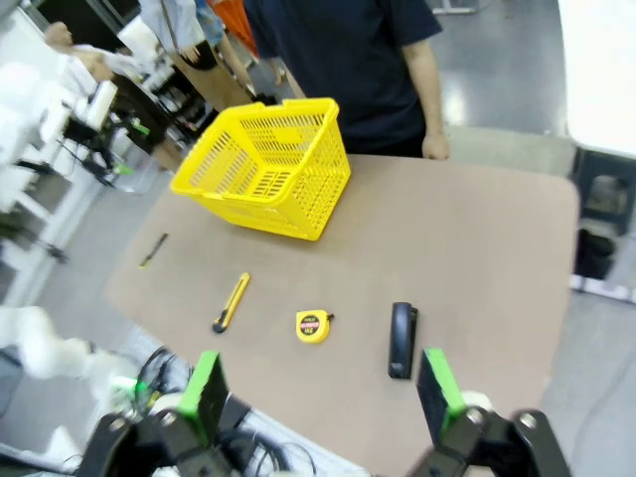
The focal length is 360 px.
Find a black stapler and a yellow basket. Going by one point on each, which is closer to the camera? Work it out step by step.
Black stapler: at (404, 315), depth ≈ 52.4 cm
Yellow basket: at (268, 168), depth ≈ 93.3 cm
Comparison: 52.4 < 93.3
Closer: black stapler
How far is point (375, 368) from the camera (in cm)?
55.9
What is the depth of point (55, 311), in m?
2.794
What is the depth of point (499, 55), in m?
2.120
